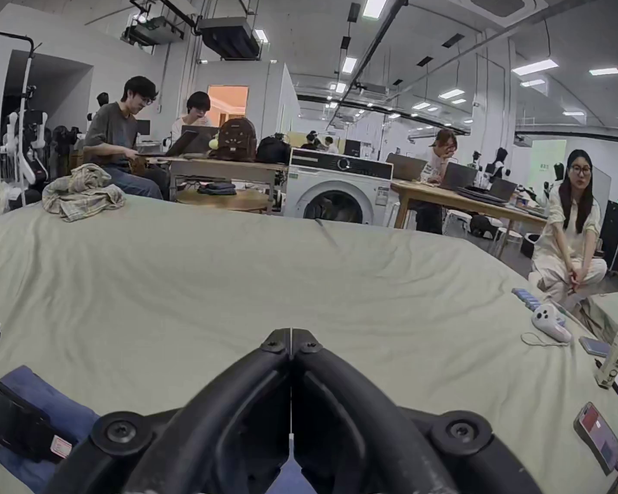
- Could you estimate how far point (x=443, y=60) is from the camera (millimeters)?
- About 5353 mm
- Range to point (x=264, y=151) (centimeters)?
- About 134.2 cm
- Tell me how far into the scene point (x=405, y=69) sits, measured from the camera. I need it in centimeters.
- About 621.0 cm
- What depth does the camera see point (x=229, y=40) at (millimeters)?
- About 3721 mm
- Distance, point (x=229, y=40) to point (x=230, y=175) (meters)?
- About 4.644 m
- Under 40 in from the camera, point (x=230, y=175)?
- No
